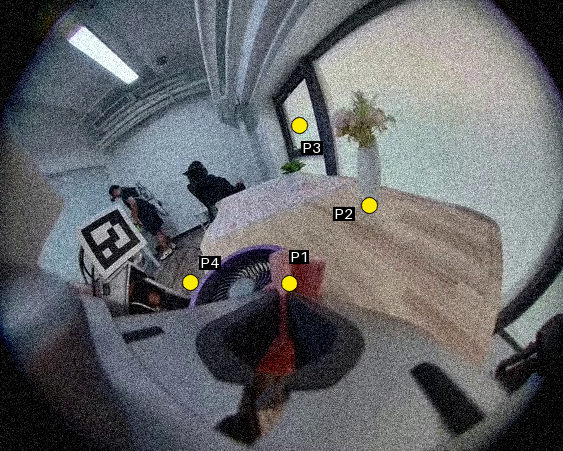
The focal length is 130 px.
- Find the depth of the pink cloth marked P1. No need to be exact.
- around 4 in
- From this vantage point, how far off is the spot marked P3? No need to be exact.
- around 58 in
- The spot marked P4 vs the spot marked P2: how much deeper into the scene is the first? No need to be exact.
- around 40 in
